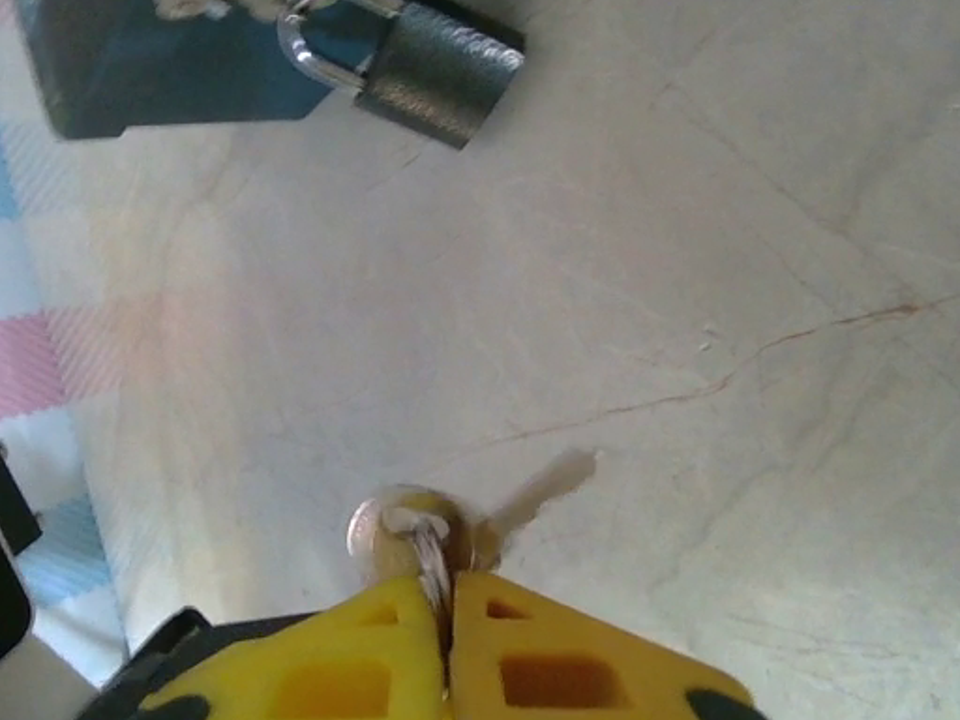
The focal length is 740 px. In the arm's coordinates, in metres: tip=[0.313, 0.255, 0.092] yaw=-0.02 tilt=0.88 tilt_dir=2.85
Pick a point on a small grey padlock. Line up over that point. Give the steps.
Small grey padlock: at (435, 77)
Spot straight below the gripper: (757, 449)
Error right in the picture ≈ -0.065 m
Error up in the picture ≈ 0.073 m
Picture right, in the arm's axes = (cos(yaw), sin(yaw)) = (cos(-0.02), sin(-0.02)) = (1.000, -0.020)
Picture up, in the arm's axes = (-sin(yaw), cos(yaw)) = (0.020, 1.000)
Move = error right · picture right + error up · picture up = -0.065 · (1.000, -0.020) + 0.073 · (0.020, 1.000) = (-0.064, 0.074) m
Target = tip + move = (0.313, 0.255) + (-0.064, 0.074) = (0.249, 0.329) m
Distance to move = √((-0.064)² + 0.074²) = 0.098 m
Lined up before the move (within 0.02 m)? 0.098 ≥ 0.02, so no
